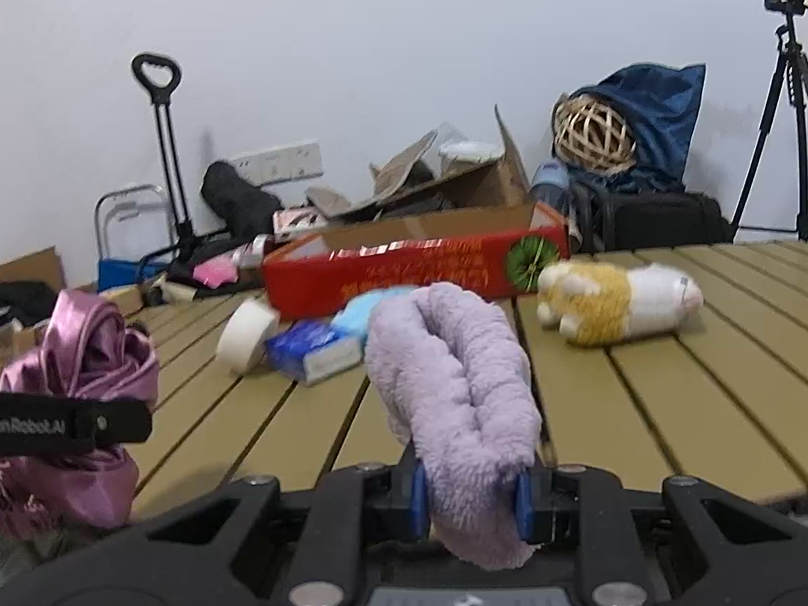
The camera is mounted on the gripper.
Prompt: To turn away from the shiny purple cloth seen at 89,356, should the wrist camera pan left or right?
a: right b: left
Response: a

Prompt: If I pad the canvas so the shiny purple cloth seen at 89,356 ends up centred, which side needs no padding, right or left?
a: right b: left
Response: a

Prompt: Say someone nudges the yellow plush straight away from the middle of the picture. Would it slide left or right?
a: right b: left
Response: a

